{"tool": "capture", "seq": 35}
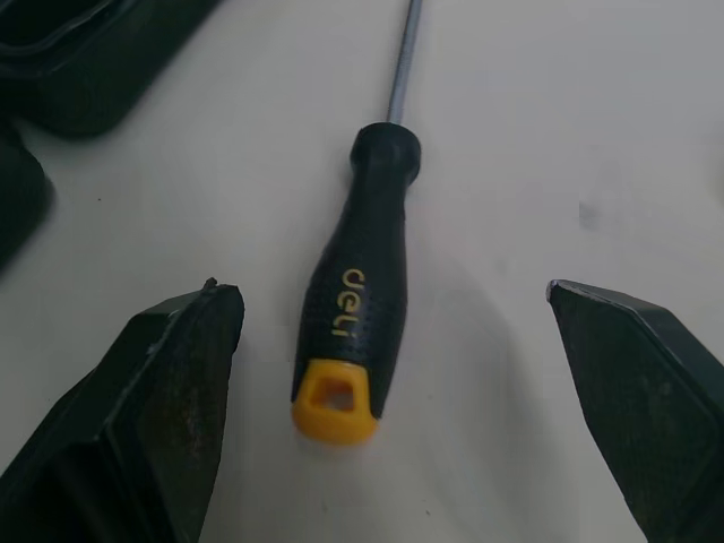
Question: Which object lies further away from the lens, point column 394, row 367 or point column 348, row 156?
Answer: Point column 348, row 156

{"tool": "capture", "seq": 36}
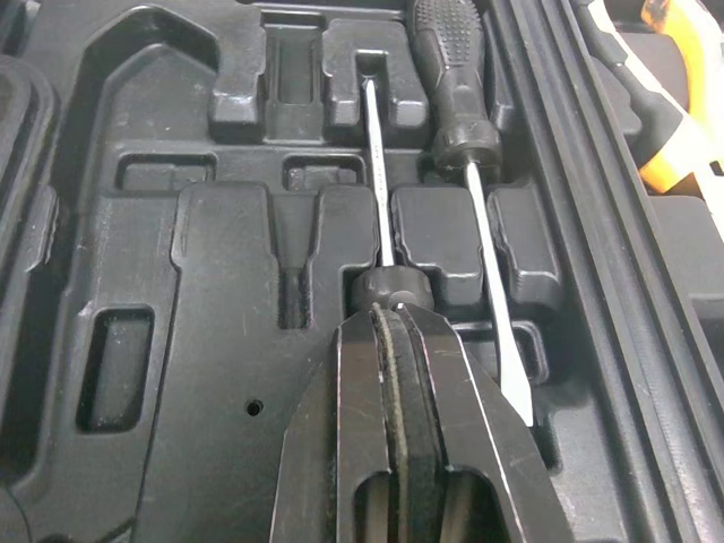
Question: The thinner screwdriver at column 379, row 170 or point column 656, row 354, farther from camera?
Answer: The thinner screwdriver at column 379, row 170

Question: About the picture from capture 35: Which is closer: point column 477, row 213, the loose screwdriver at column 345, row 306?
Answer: The loose screwdriver at column 345, row 306

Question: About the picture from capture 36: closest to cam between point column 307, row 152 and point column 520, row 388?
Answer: Point column 520, row 388

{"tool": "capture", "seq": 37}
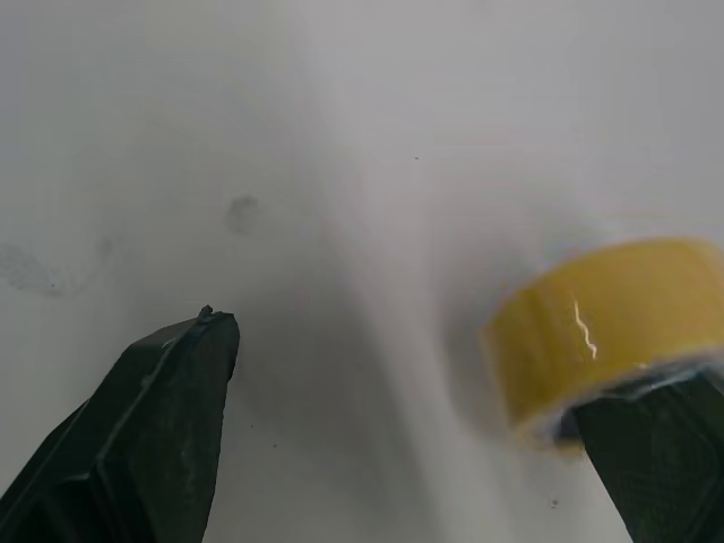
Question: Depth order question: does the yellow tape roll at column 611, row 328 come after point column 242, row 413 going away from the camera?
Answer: No

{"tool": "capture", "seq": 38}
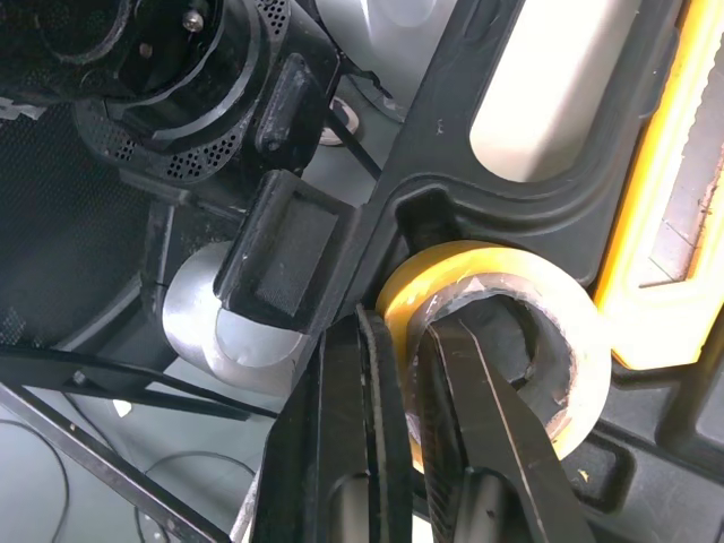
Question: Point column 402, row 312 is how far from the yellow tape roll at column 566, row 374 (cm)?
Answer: 3.5 centimeters

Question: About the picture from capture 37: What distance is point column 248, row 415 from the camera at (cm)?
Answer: 9.1 centimeters

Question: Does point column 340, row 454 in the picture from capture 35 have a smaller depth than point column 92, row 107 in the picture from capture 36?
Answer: Yes

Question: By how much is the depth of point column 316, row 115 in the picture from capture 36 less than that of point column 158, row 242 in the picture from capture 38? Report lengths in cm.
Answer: 11.7 centimeters

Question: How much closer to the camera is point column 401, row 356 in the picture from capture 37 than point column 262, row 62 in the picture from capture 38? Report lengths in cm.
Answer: 12.0 centimeters

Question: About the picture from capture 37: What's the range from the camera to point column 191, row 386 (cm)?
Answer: 7.0 centimeters

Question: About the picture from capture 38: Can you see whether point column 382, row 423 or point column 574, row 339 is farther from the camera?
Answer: Point column 574, row 339

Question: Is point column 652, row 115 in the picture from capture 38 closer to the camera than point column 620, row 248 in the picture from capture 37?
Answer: No

